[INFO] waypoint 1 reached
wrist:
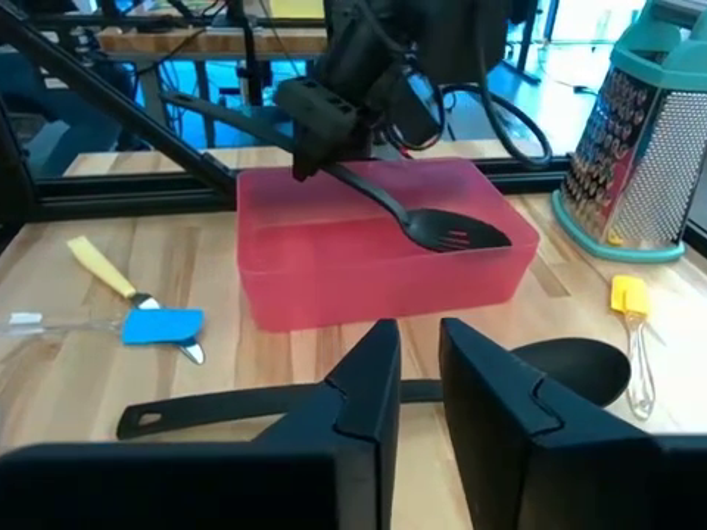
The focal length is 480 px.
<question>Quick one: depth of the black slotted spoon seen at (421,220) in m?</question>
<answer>0.432 m</answer>
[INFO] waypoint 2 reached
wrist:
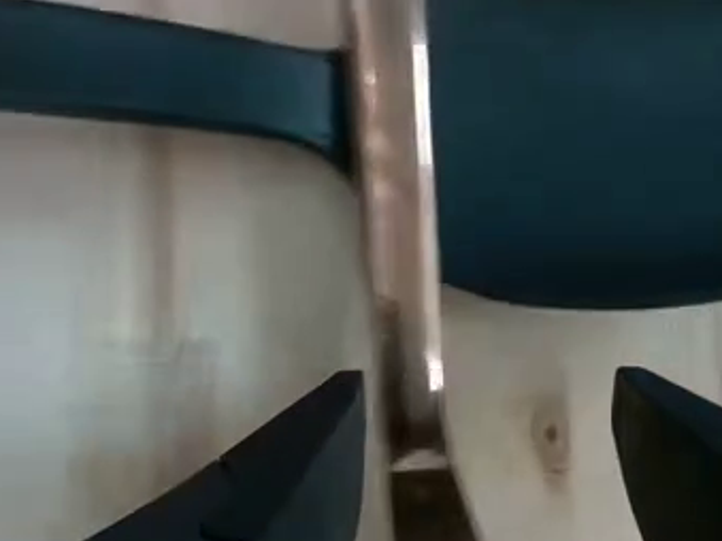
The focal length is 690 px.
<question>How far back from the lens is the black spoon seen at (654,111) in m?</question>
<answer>0.114 m</answer>
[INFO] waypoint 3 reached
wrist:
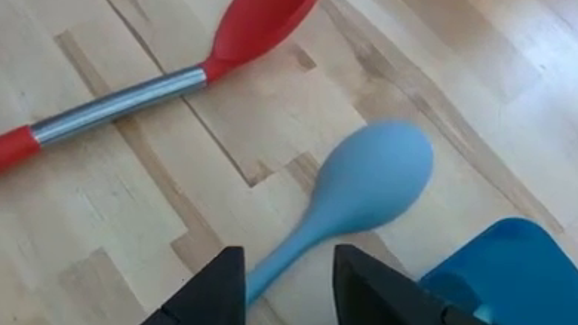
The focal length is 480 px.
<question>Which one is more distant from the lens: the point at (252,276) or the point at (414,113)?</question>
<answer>The point at (414,113)</answer>
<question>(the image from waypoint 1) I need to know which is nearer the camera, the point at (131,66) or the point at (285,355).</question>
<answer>The point at (285,355)</answer>
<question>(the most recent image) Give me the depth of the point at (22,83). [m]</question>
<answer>0.286 m</answer>
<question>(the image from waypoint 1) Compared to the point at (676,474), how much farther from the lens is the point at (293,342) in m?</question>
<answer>0.357 m</answer>
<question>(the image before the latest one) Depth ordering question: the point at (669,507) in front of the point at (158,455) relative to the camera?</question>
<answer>Yes</answer>
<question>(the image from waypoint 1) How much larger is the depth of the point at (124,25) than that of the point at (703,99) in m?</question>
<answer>0.996 m</answer>
